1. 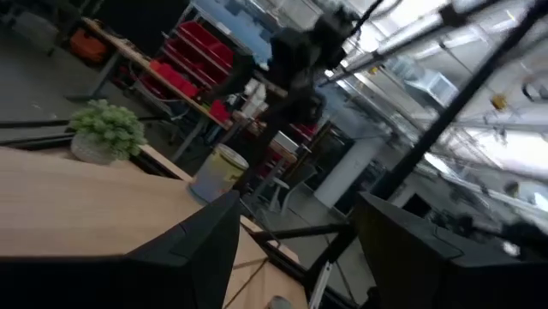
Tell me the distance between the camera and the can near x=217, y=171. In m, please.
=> 0.47
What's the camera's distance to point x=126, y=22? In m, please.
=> 3.80
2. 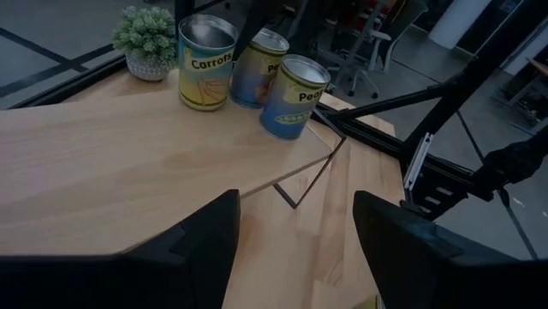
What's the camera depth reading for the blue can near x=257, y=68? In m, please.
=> 0.38
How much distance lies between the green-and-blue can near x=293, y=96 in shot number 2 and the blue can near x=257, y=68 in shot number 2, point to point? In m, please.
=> 0.07
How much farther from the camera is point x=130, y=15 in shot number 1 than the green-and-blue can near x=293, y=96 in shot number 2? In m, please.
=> 3.44
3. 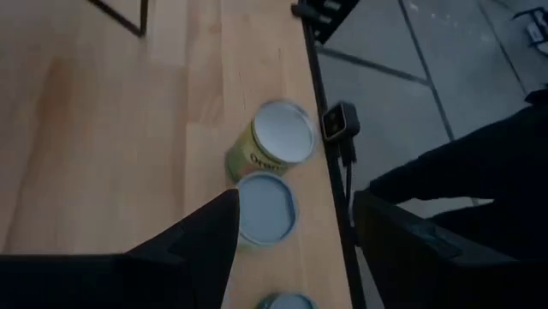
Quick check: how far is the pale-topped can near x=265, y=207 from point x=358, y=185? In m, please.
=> 1.39
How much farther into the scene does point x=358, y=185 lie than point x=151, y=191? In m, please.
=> 1.27
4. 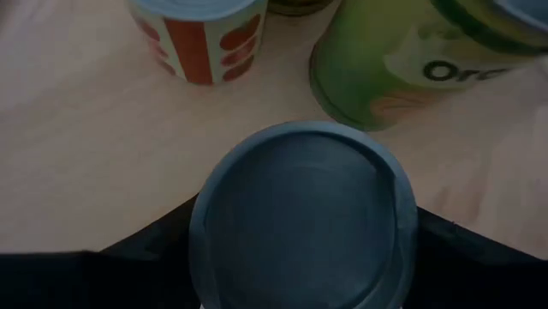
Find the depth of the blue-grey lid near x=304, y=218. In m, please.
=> 0.09
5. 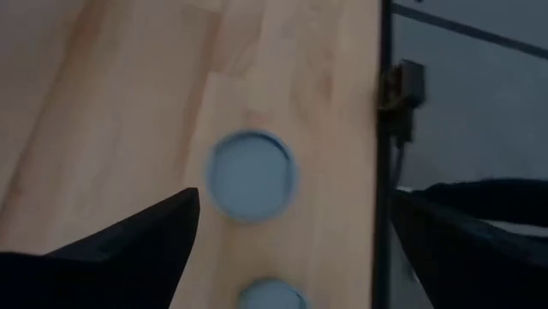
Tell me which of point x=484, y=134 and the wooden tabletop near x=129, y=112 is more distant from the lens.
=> point x=484, y=134
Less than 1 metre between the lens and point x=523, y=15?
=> no
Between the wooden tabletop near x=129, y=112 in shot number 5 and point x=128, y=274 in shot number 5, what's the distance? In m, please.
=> 0.24
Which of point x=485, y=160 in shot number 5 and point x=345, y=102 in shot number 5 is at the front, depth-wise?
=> point x=345, y=102 in shot number 5
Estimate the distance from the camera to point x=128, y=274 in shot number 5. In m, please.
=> 0.06
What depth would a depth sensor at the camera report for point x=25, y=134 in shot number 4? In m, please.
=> 0.25
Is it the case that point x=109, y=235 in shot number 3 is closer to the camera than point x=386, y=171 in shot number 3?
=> yes
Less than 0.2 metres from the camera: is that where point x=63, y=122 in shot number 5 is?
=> no
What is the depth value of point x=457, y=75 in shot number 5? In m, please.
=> 1.50
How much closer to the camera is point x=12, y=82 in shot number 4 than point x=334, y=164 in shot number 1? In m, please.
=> 5.20
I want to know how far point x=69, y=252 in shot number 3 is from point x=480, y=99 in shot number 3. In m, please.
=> 3.28
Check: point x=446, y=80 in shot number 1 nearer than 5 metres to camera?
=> yes
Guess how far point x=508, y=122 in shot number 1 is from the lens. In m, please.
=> 3.57
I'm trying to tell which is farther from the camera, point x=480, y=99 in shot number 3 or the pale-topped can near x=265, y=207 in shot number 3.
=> point x=480, y=99 in shot number 3
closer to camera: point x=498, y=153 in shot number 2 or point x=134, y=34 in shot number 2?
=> point x=134, y=34 in shot number 2
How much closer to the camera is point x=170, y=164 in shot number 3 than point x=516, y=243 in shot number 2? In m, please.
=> 1.90
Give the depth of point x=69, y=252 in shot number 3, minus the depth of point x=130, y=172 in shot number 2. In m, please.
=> -0.04
